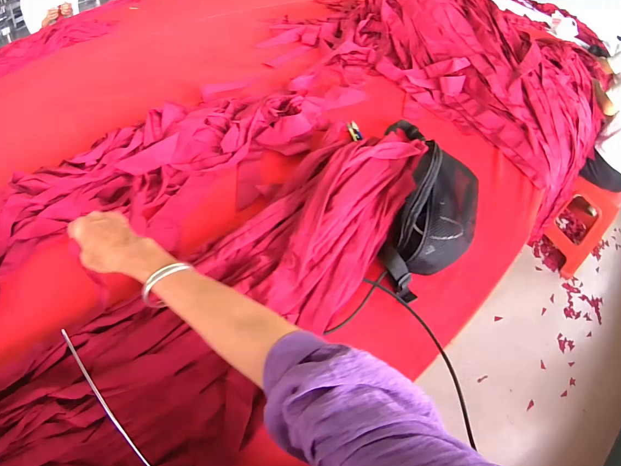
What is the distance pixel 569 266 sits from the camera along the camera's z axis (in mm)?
1413

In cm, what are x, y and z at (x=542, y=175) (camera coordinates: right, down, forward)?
(56.6, -12.2, 66.9)

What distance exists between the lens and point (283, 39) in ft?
3.266

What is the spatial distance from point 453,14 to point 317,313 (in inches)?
37.05

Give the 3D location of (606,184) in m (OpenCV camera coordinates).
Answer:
(1.366, -0.170, 1.088)

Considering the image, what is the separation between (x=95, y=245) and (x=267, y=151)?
1.305 ft

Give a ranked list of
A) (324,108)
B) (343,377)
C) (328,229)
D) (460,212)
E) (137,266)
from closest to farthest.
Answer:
(343,377)
(137,266)
(328,229)
(460,212)
(324,108)

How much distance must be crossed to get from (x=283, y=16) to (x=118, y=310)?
1268mm

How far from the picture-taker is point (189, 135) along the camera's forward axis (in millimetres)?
594

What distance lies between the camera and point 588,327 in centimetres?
120.8

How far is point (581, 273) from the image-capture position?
1.401 meters

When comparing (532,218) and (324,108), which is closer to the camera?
(532,218)

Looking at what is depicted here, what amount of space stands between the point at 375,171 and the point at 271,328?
346 mm

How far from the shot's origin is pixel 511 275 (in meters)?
1.386

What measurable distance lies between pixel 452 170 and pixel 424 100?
34.5 cm

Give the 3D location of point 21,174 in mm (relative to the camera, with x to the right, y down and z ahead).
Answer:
(-568, -97, 476)

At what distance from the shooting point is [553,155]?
0.678 m

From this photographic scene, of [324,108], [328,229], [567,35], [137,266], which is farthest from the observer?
[567,35]

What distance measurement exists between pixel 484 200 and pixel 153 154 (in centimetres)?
64.5

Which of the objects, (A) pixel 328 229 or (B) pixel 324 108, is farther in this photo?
(B) pixel 324 108

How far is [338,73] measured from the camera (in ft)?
2.806

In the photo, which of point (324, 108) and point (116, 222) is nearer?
point (116, 222)

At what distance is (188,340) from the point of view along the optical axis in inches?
14.54
